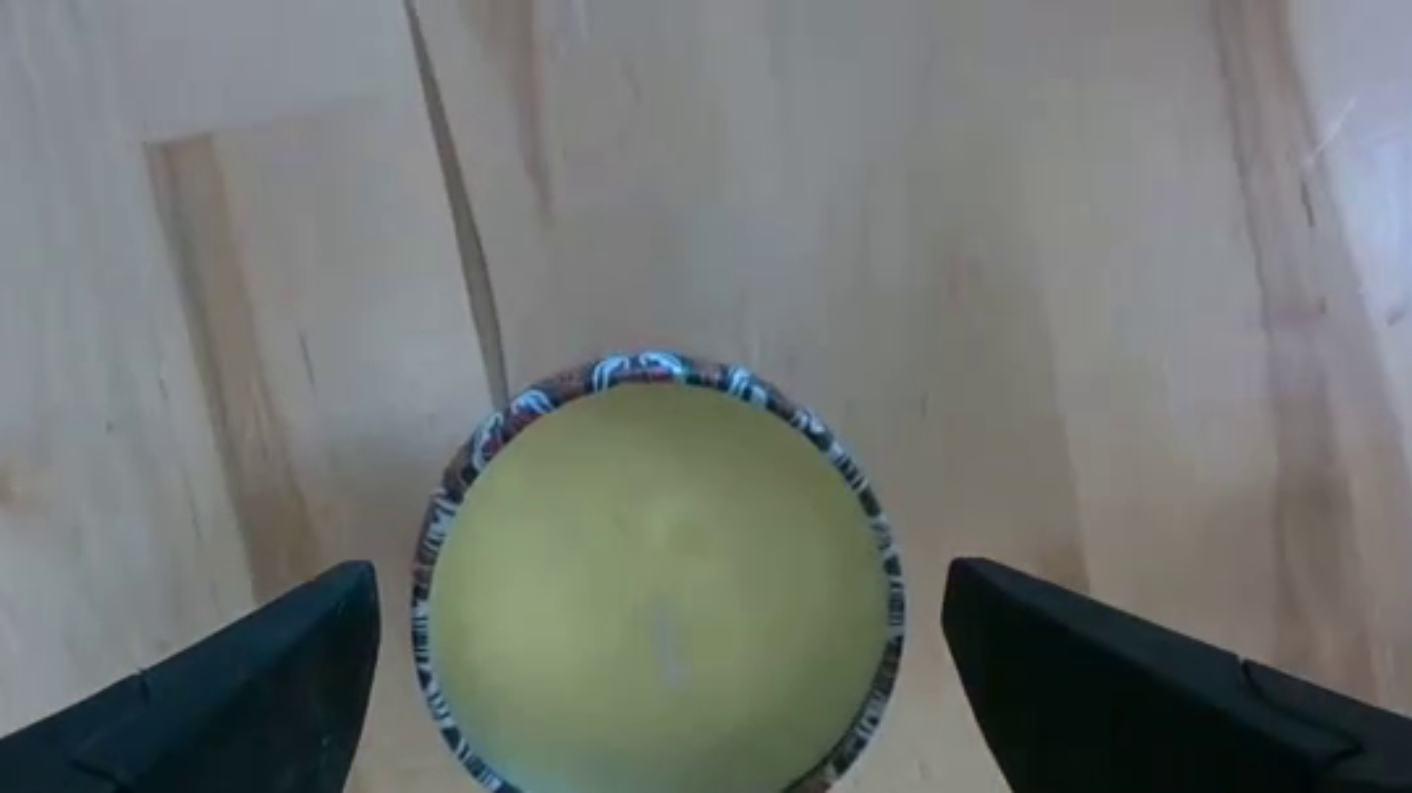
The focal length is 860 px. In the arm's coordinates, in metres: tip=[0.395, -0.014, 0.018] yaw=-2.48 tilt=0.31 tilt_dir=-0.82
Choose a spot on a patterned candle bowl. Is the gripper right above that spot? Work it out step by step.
Patterned candle bowl: at (658, 600)
Spot straight below the gripper: (684, 606)
Offset right in the picture ≈ -0.003 m
Offset up in the picture ≈ 0.001 m
Picture right, in the arm's axes = (cos(yaw), sin(yaw)) = (cos(-2.48), sin(-2.48)) = (-0.789, -0.614)
Picture up, in the arm's axes = (-sin(yaw), cos(yaw)) = (0.614, -0.789)
Move = offset right · picture right + offset up · picture up = -0.003 · (-0.789, -0.614) + 0.001 · (0.614, -0.789) = (0.003, 0.001) m
Target = tip + move = (0.395, -0.014) + (0.003, 0.001) = (0.398, -0.013) m
Length of the move = √(0.003² + 0.001²) = 0.003 m
Lined up (within 0.02 m)? 0.003 < 0.02, so yes
